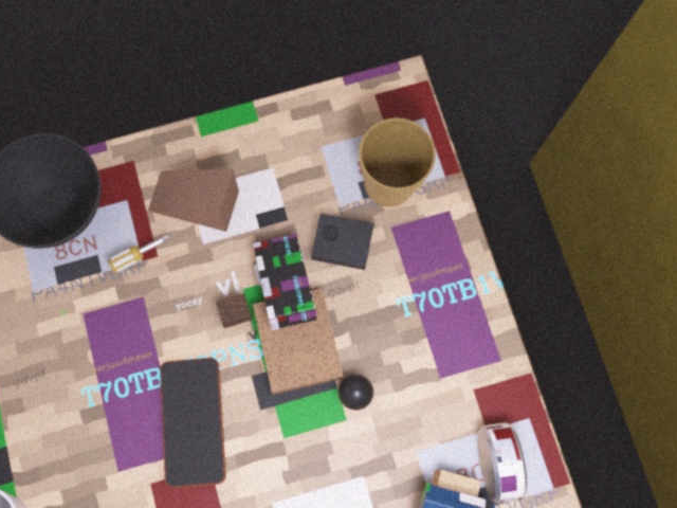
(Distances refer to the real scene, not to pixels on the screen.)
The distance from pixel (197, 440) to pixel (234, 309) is 16.1 cm.
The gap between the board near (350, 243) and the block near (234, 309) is 9.4 cm.
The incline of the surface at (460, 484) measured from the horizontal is 0°.
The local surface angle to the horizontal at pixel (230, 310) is 0°.
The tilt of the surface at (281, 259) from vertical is 69°.
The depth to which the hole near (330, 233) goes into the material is 0.6 cm.
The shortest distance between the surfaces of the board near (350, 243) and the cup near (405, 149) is 2.8 cm.
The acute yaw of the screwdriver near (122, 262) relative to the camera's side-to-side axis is 29°.
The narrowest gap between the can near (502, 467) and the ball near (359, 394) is 12.5 cm.
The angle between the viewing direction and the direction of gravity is 14°.
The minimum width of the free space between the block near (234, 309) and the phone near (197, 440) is 3.8 cm.
